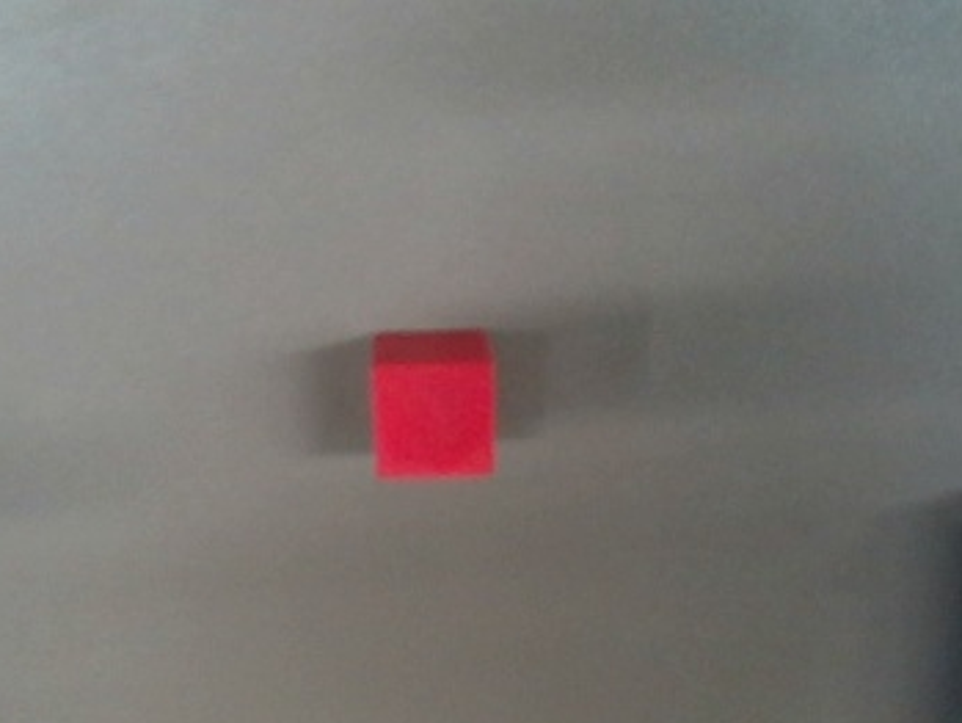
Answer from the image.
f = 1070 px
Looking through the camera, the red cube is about 11.9 inches away.
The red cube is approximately 1.4 inches in width.
